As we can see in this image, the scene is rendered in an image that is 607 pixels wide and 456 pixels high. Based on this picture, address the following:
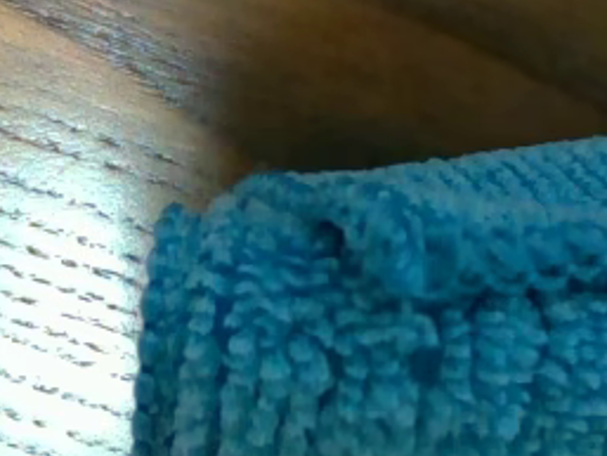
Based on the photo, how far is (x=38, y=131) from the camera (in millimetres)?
85

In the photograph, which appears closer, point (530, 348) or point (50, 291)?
point (530, 348)

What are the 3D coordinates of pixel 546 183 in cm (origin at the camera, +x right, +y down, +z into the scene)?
(2.4, -0.4, 7.5)

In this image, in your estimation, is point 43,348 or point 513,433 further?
point 43,348

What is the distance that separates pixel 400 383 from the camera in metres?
0.07

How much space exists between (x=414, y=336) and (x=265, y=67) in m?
0.03

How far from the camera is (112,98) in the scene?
8.4 cm

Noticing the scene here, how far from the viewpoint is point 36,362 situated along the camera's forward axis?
0.308 ft

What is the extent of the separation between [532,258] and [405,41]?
0.03m

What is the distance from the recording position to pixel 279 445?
0.07m

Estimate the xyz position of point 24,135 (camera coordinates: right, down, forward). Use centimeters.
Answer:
(-3.1, -1.0, 8.5)

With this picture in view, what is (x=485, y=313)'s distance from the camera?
0.07 m

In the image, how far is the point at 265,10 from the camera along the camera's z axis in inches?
3.18

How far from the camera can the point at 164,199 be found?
88 millimetres

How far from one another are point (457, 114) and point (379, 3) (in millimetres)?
15

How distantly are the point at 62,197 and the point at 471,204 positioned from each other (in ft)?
0.15

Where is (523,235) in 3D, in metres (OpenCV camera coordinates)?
(0.020, 0.001, 0.070)

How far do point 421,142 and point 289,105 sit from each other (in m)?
0.01

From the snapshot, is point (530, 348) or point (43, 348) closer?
point (530, 348)

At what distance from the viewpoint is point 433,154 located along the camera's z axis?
0.09 m
